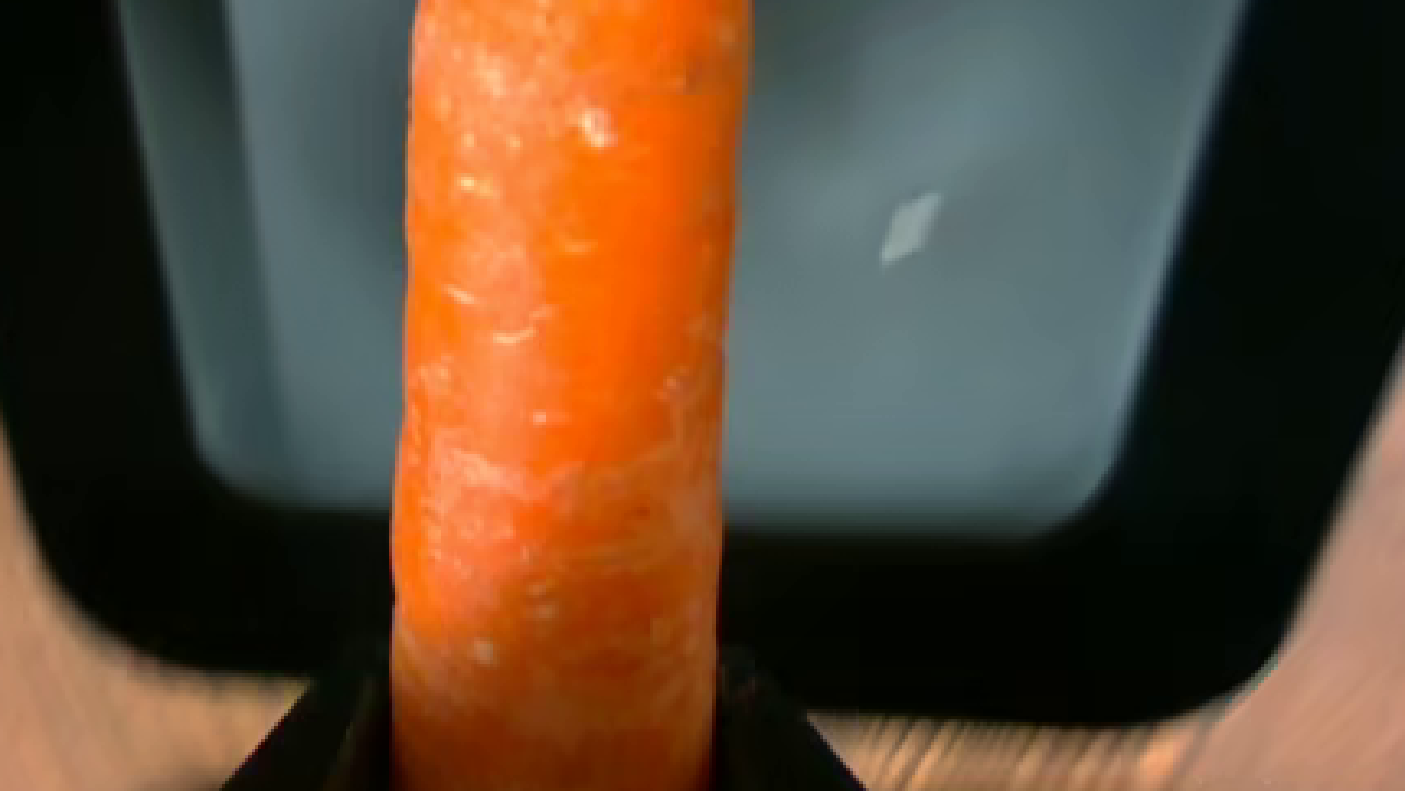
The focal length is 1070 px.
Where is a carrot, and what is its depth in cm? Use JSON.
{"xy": [573, 318], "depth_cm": 7.0}
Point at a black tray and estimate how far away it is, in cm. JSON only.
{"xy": [1331, 384], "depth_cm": 14.0}
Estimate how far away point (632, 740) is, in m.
0.07
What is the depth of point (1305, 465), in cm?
14.5
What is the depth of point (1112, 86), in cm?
15.5
